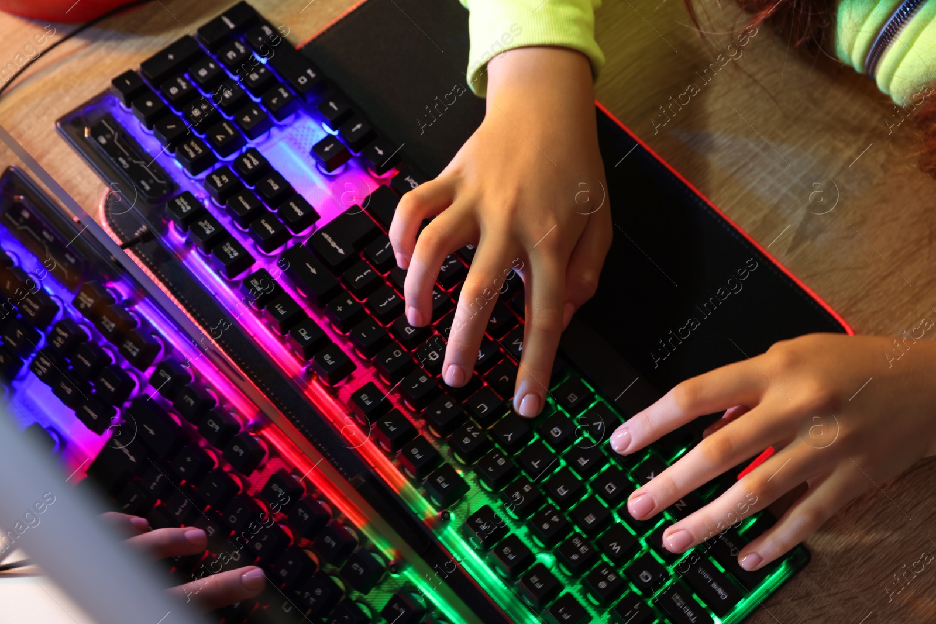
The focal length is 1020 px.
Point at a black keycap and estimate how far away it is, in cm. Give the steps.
Position in the image: (709, 584)
Edge pixels: (684, 558), (734, 607)
Apparent span = sqrt((734 - 684)^2 + (607 - 558)^2) = 70 px
Real span ≈ 3.2 cm
Depth = focal length * real span / apparent span = 1020 * 3.2 / 70 = 46.6 cm
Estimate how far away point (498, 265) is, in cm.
51.2
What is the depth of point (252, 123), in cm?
53.1
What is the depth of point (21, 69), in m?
0.57
